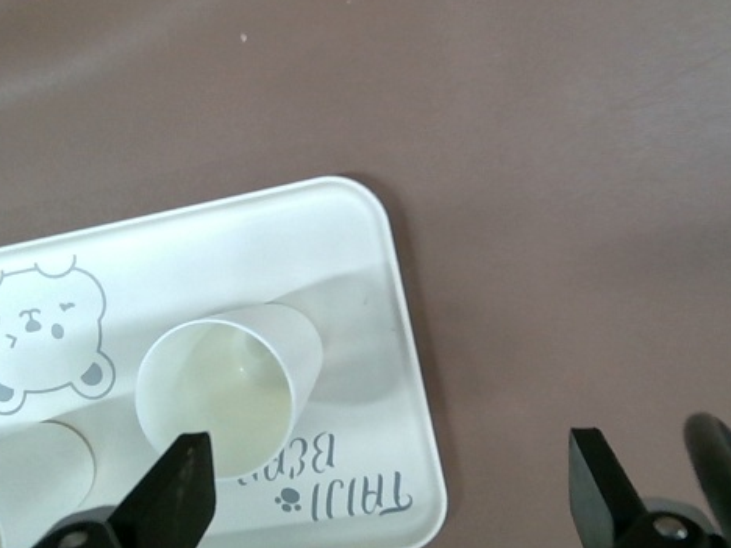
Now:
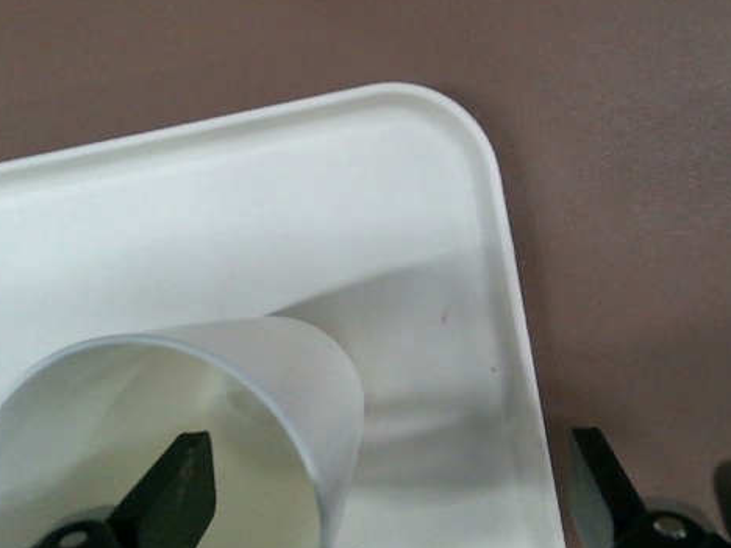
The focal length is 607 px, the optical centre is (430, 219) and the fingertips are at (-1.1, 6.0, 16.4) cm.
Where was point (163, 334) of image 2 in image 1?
[212, 316]
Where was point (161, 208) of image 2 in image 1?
[202, 245]
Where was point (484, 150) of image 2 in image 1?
[380, 212]
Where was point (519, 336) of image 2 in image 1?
[403, 311]
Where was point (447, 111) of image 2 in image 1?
[359, 191]
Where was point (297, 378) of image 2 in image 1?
[281, 334]
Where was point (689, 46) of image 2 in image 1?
[498, 143]
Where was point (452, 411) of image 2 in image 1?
[371, 350]
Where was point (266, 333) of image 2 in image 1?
[266, 313]
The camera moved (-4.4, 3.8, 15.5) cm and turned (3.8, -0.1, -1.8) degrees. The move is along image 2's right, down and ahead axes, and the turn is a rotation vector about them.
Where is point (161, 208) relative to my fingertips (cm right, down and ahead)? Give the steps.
Same point in image 1: (202, 245)
Lens distortion: small
Without the rotation = (202, 245) rotated by (-3.8, 0.1, 1.8) degrees = (201, 278)
Shift in y = 278 - 208 = 70 px
Pixels from centre = 278 - 219 = 59 px
Depth = (focal length * move down - pixels from centre * move ahead) / shift = (607 * 3.8 - 59 * 15.5) / 70 = (2306.6 - 914.5) / 70 = 1392.1 / 70 = 19.9 cm
Right of the camera = (x - centre x) * depth / focal length = (161 - 430) * 19.9 / 607 = -8.8 cm
Down from the camera = (y - centre y) * depth / focal length = (208 - 219) * 19.9 / 607 = -0.4 cm
Offset = (right, down, depth) - fingertips = (-8.8, -0.4, 19.9) - (-1.1, 6.0, 16.4) = (-7.7, -6.4, 3.5) cm
If I closed now, would that point be between the fingertips? no
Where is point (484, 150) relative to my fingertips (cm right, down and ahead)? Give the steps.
Same point in image 1: (380, 212)
Lens distortion: small
Without the rotation = (380, 212) rotated by (-3.8, 0.1, 1.8) degrees = (381, 251)
Shift in x = 381 - 484 = -103 px
Pixels from centre = 381 - 430 = -49 px
Depth = (focal length * move right - pixels from centre * move ahead) / shift = (607 * (-4.4) - (-49) * 15.5) / (-103) = (-2670.8 - (-759.5)) / (-103) = -1911.3 / (-103) = 18.6 cm
Right of the camera = (x - centre x) * depth / focal length = (484 - 430) * 18.6 / 607 = 1.7 cm
Down from the camera = (y - centre y) * depth / focal length = (150 - 219) * 18.6 / 607 = -2.1 cm
Offset = (right, down, depth) - fingertips = (1.7, -2.1, 18.6) - (-1.1, 6.0, 16.4) = (2.8, -8.1, 2.2) cm
If I closed now, would that point be between the fingertips? no
